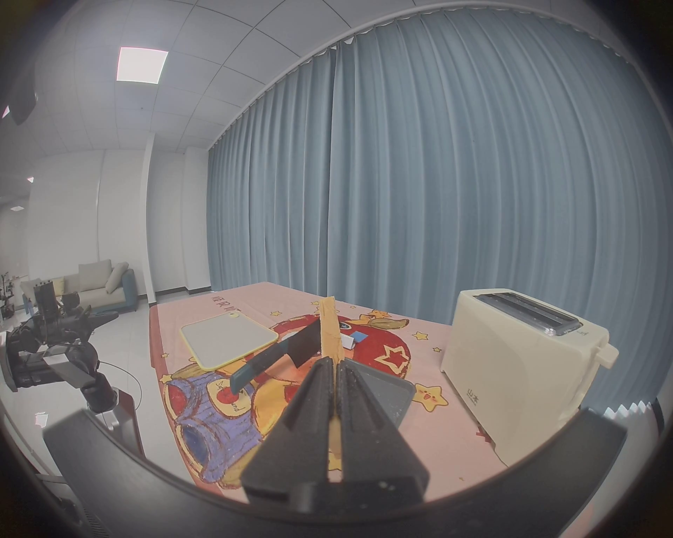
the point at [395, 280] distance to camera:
1054 millimeters.
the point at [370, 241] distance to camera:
1146 millimeters.
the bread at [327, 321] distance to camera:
120 millimeters.
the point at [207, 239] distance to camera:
3044 millimeters.
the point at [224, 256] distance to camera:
2555 millimeters.
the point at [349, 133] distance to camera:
1104 millimeters.
